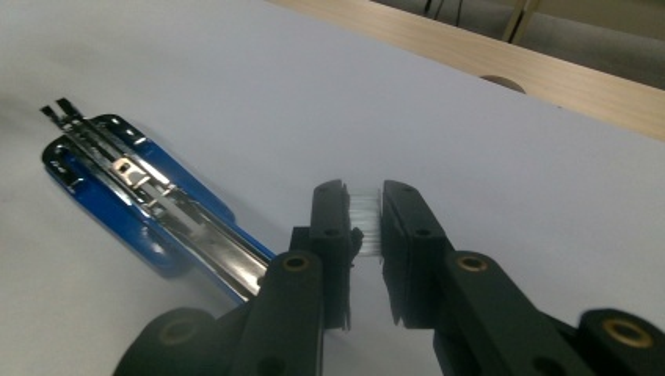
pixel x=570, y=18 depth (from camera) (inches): 45.0
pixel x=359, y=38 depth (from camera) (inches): 12.3
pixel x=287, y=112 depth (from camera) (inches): 10.1
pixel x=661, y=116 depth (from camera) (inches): 10.9
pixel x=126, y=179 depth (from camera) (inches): 7.2
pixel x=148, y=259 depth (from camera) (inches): 6.9
